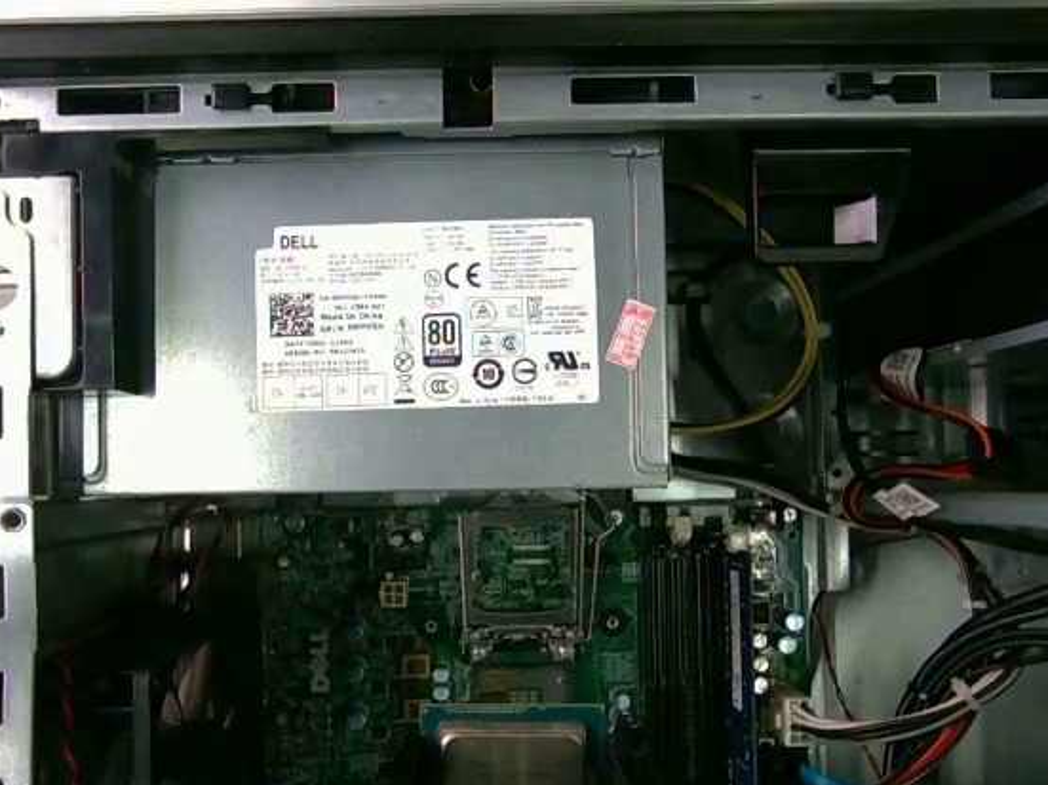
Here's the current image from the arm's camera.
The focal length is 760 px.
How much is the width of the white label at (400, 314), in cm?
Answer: My estimate is 4.2 centimetres.
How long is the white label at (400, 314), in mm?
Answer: It's 77 millimetres long.
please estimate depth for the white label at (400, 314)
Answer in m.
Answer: Depth: 0.172 metres.
